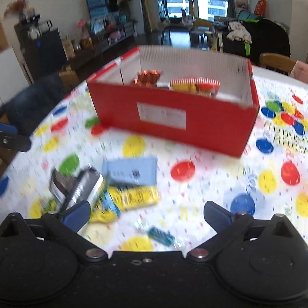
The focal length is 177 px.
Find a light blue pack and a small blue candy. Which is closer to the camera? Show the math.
Light blue pack: pixel (131, 171), depth: about 26.1 cm
Small blue candy: pixel (161, 236), depth: about 21.3 cm
Compare the depths: 21.3 < 26.1
Closer to the camera: small blue candy
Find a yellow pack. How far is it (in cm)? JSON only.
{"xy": [127, 199], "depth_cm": 24.2}
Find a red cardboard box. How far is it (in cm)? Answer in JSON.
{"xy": [175, 118], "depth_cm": 26.3}
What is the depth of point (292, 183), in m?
0.225
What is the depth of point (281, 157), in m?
0.259
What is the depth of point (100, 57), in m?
2.776
